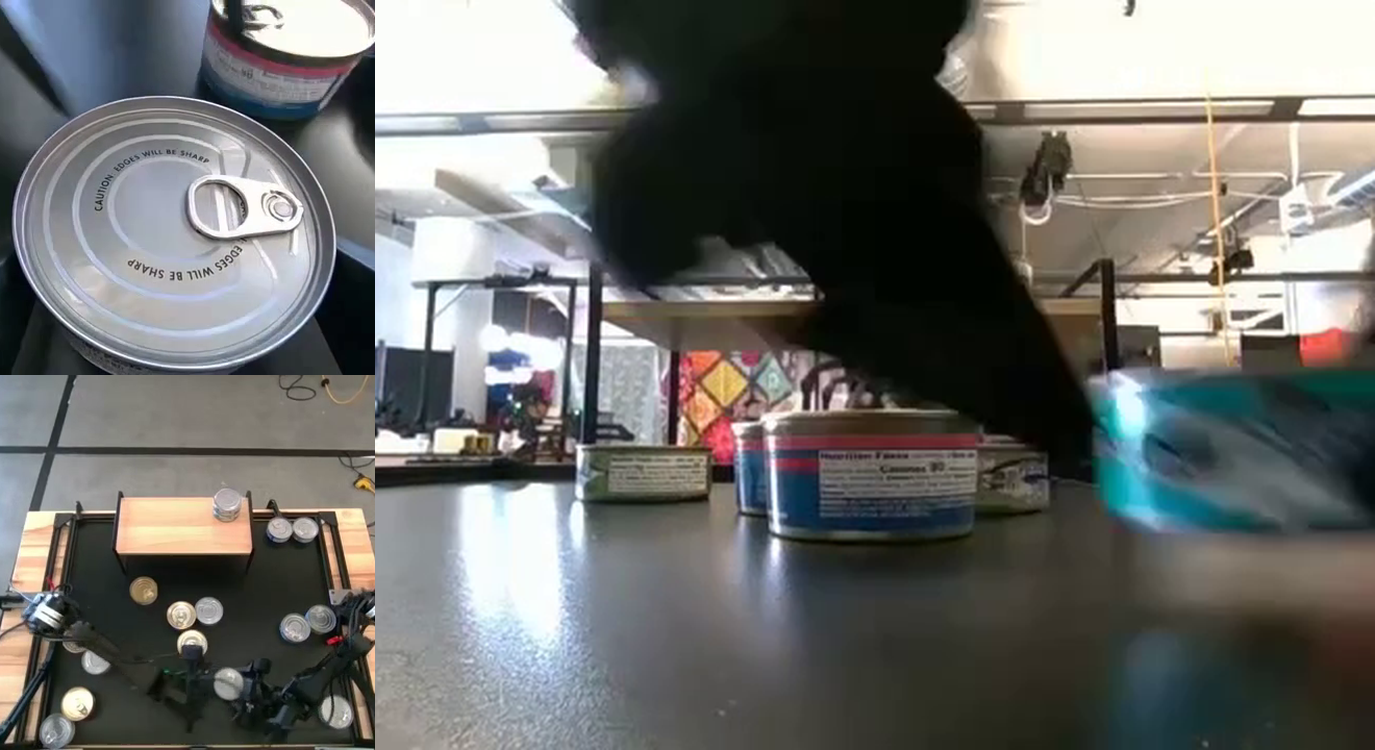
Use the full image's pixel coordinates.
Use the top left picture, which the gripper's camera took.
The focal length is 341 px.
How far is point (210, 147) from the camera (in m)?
0.102
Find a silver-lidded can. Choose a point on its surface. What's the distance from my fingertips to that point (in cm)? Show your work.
Where the fingertips would meet: pixel (175, 245), depth ≈ 10.9 cm
Silver-lidded can: pixel (174, 234), depth ≈ 8.7 cm
Forward = object depth - fingertip depth = 8.7 - 10.9 = -2.2 cm
Right of the fingertips ≈ -0.2 cm
Down from the fingertips ≈ -0.6 cm
Straight-line distance = sqrt(forward^2 + right^2 + down^2) = sqrt((-2.2)^2 + (-0.2)^2 + (-0.6)^2) = 2.3 cm
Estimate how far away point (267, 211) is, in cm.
9.0
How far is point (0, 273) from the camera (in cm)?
7.7
